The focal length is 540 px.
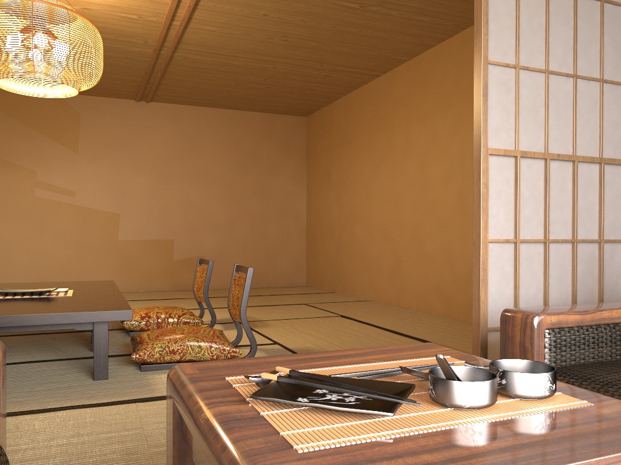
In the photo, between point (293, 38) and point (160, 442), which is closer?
point (160, 442)

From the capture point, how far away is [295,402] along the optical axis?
0.63m

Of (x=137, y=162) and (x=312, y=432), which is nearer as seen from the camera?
(x=312, y=432)

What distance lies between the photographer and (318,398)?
68cm

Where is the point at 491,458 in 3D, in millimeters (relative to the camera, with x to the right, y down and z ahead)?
(171, 204, 509)

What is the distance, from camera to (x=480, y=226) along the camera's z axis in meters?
1.75

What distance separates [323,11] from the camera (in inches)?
167

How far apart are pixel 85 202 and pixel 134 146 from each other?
95cm

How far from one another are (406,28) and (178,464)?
14.6ft

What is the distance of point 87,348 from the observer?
3.44 m

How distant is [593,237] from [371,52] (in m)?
2.83

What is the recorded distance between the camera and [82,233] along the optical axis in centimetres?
676

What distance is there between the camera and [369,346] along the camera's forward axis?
3529 millimetres

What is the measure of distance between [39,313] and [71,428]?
728 mm

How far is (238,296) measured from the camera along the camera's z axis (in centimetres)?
327

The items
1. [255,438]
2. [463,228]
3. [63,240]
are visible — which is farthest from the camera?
[63,240]

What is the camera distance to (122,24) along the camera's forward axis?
4504 millimetres

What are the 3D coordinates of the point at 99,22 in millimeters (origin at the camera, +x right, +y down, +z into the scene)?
(-1758, -1837, 4473)

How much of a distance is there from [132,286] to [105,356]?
14.8 ft

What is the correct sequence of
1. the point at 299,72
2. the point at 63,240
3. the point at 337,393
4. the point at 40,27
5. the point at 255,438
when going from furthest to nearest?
the point at 63,240, the point at 299,72, the point at 40,27, the point at 337,393, the point at 255,438

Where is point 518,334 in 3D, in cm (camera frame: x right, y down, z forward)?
(52, 23, 134)

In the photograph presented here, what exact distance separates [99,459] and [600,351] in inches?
59.6

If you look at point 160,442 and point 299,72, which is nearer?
point 160,442
